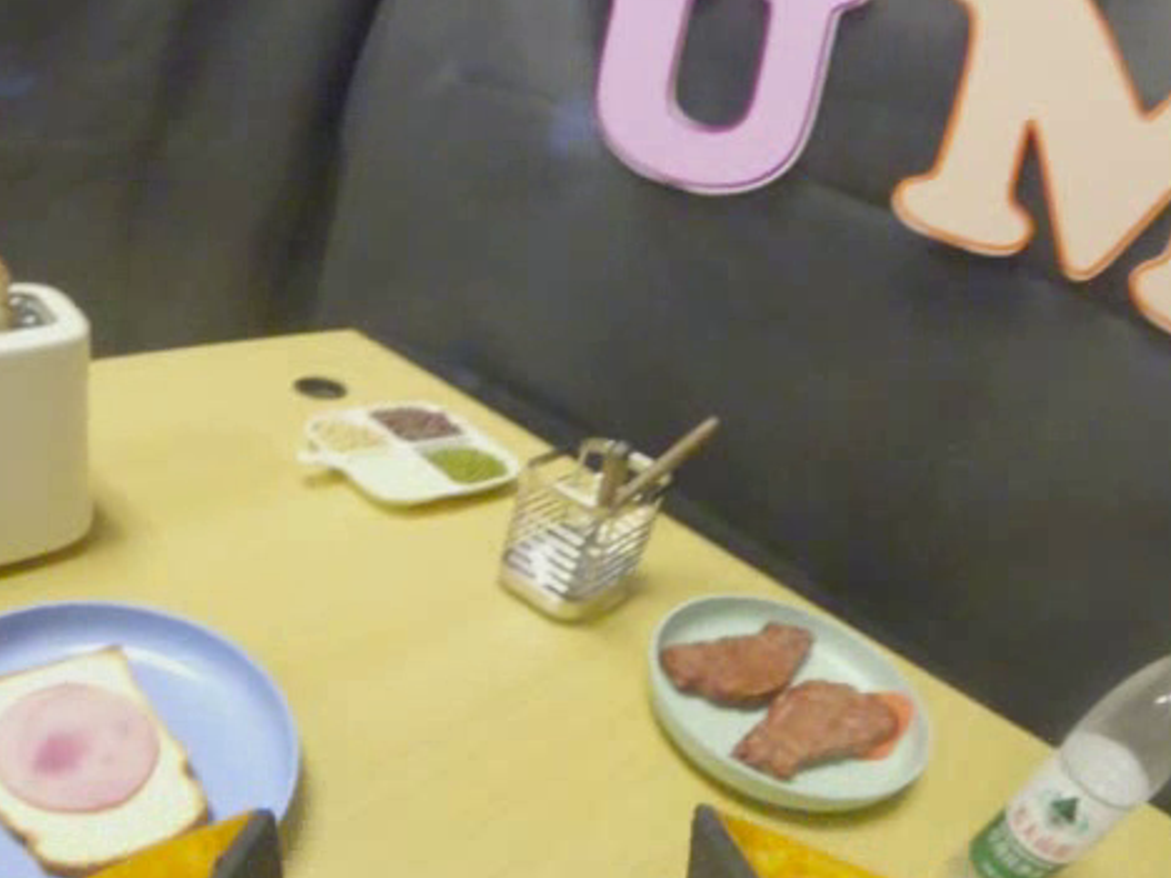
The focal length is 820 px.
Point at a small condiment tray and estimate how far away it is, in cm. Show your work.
Location: (409, 454)
Edge pixels: (301, 454), (514, 454)
Apparent span = 514 - 301 = 213 px
Actual span: about 19.3 cm
Distance from the camera = focal length * actual span / apparent span = 820 * 19.3 / 213 = 74.3 cm
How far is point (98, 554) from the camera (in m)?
0.513
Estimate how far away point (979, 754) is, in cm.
49.8
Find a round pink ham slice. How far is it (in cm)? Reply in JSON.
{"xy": [76, 746], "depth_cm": 33.7}
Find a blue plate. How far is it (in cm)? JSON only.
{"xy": [213, 701], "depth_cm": 40.6}
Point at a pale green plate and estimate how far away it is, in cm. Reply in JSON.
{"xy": [696, 739], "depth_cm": 44.0}
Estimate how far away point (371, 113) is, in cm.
93.0
